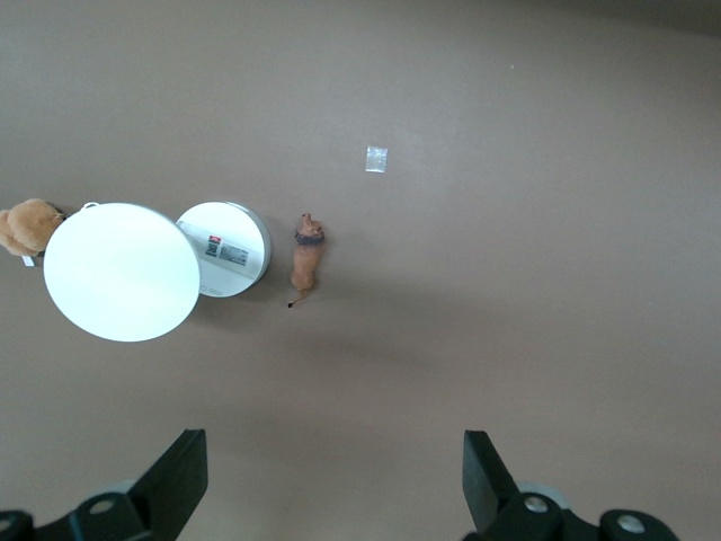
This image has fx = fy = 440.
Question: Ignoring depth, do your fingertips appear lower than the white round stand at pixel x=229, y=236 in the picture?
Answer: Yes.

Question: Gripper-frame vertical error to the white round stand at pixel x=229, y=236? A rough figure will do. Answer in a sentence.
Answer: The vertical component of the white round stand at pixel x=229, y=236's offset from the gripper axis, in the wrist image, is 8 cm up.

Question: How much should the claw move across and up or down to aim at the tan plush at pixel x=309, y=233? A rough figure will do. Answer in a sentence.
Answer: To line the gripper up with the tan plush at pixel x=309, y=233, it should move 5 cm to the left and 8 cm up.

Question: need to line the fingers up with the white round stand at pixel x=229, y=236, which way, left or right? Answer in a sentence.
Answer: The white round stand at pixel x=229, y=236 is positioned to the gripper's left.

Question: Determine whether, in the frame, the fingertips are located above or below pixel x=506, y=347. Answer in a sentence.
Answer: The fingertips appear below pixel x=506, y=347 in the frame.

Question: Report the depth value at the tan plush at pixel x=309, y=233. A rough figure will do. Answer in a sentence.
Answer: Seen from the camera, the tan plush at pixel x=309, y=233 lies at a depth of 49 cm.

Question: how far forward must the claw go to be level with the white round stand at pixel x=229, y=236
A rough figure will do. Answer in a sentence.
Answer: The fingertips would draw even with the white round stand at pixel x=229, y=236 after a forward move of 38 cm.

